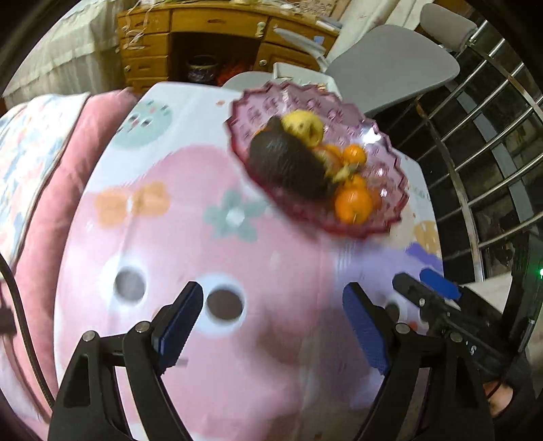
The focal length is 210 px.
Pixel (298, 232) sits 26.9 centimetres from the camera.
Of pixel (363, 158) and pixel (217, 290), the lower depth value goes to pixel (217, 290).
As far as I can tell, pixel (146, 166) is 24.1 centimetres from the camera.
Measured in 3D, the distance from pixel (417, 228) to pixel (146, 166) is 48.8 centimetres.
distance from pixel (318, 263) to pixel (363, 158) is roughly 17.7 centimetres
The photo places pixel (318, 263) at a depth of 26.2 centimetres.
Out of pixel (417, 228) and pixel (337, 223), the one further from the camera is pixel (417, 228).
